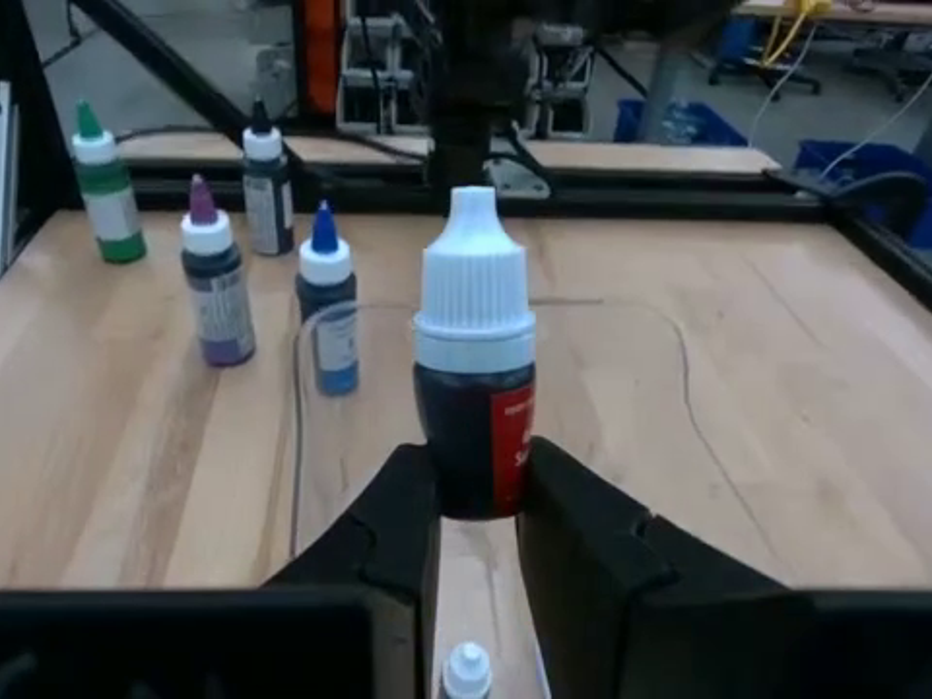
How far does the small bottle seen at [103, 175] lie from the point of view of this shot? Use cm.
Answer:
44.6cm
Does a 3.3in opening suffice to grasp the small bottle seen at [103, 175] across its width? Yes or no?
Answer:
Yes
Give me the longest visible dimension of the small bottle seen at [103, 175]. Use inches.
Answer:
4.6in
